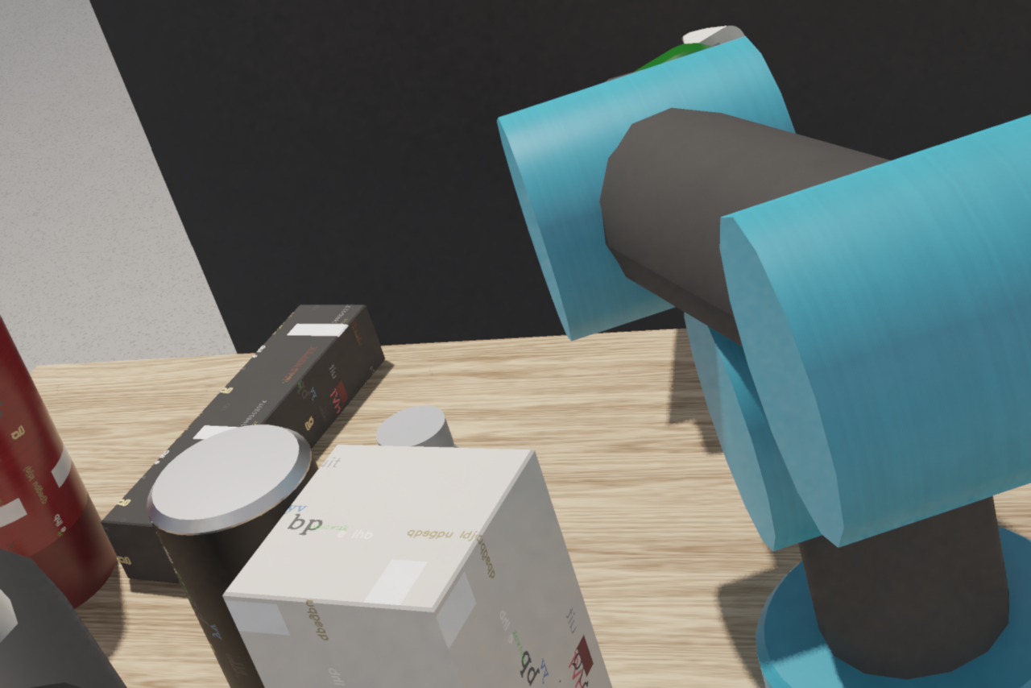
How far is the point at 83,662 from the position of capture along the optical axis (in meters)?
0.605

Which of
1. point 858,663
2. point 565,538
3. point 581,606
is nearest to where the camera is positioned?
point 581,606

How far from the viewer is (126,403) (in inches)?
41.77

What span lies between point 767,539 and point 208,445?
0.274m

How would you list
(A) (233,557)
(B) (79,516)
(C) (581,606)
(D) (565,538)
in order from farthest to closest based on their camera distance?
(B) (79,516)
(D) (565,538)
(A) (233,557)
(C) (581,606)

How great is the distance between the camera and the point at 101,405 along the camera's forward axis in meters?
1.067

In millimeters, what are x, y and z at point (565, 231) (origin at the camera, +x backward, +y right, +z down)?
(-650, 18, -42)

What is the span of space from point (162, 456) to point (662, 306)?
13.52 inches

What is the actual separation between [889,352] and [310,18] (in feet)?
2.679

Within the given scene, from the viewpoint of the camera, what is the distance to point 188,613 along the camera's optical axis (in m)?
0.858

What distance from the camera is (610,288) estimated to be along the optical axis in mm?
663

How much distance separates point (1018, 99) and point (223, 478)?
22.24 inches

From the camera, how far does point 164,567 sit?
878 mm

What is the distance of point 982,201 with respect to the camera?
0.436 metres

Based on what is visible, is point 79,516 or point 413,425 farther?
point 79,516

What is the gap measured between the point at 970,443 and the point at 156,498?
0.409 meters

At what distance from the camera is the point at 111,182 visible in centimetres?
342.0

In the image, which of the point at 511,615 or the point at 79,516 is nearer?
the point at 511,615

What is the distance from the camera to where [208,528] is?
28.27 inches

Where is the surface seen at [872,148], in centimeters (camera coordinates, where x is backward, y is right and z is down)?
(-110.0, 22.5, -12.3)

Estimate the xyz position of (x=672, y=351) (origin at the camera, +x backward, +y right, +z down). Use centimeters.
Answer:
(-94.1, 8.4, 0.4)

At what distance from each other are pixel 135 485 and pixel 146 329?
6.466 ft
